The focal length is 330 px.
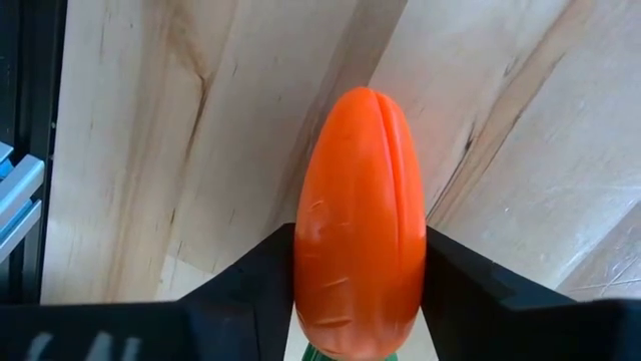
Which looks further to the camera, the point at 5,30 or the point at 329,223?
the point at 5,30

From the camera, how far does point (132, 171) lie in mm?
123

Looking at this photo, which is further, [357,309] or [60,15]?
[60,15]

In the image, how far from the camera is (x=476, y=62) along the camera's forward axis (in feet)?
0.307

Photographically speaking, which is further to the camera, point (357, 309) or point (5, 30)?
point (5, 30)

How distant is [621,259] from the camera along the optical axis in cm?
10.7

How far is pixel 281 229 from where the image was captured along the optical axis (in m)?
0.097

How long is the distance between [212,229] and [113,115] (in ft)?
0.179

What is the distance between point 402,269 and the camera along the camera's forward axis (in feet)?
0.264

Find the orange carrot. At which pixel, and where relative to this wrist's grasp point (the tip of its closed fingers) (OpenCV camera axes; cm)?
[358, 223], offset (-0.2, -0.8, -3.0)

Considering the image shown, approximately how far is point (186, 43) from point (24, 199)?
0.291 feet

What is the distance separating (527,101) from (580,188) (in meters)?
0.033

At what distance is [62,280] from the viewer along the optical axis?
150mm

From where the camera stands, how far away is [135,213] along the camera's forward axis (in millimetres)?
129

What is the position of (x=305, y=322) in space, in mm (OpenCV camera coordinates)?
(-5, 38, 88)

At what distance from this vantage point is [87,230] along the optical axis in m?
0.136

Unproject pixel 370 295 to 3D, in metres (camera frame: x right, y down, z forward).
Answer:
(0.011, 0.028, 0.080)

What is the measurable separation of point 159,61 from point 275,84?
1.59 inches
